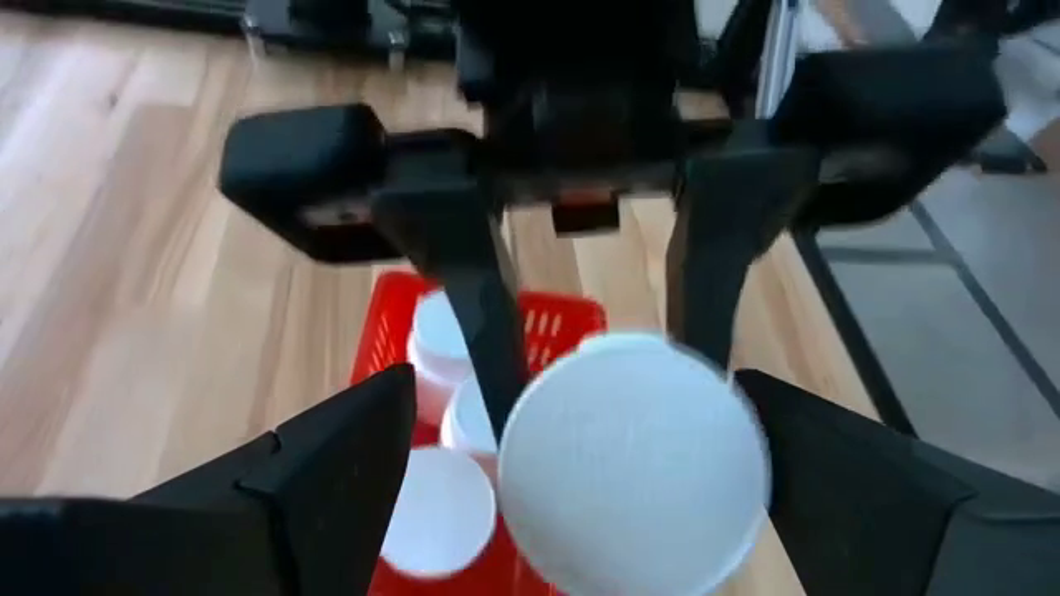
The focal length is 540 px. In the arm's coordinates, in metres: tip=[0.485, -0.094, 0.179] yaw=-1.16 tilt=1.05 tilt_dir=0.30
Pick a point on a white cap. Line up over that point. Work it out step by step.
White cap: pixel (633, 456)
Where the gripper would land: (583, 396)
Error right in the image ≈ 0.004 m
Error up in the image ≈ -0.019 m
Image right, in the arm's axes = (cos(yaw), sin(yaw)) = (cos(-1.16), sin(-1.16)) = (0.399, -0.917)
Image up, in the arm's axes = (-sin(yaw), cos(yaw)) = (0.917, 0.399)
Move = error right × image right + error up × image up = 0.004 × (0.399, -0.917) + (-0.019) × (0.917, 0.399) = (-0.016, -0.011) m
Target = tip + move = (0.485, -0.094) + (-0.016, -0.011) = (0.469, -0.105) m
Distance to move = √((-0.016)² + (-0.011)²) = 0.019 m
Lined up to begin with (within 0.02 m)? 0.019 < 0.02, so yes
